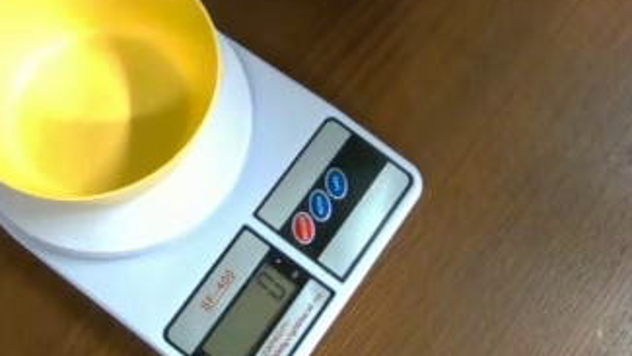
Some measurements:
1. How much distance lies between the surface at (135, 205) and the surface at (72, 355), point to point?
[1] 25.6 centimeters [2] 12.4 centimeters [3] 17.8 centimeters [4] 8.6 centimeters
4
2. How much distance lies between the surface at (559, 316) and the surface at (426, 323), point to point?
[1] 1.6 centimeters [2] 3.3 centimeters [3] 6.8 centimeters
3
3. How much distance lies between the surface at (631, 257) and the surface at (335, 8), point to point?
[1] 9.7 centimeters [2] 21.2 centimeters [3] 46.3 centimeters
2
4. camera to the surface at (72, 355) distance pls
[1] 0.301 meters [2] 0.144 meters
1
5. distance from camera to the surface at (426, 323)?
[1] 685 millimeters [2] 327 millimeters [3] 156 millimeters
2
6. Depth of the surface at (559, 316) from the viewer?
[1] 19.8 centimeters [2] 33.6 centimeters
2
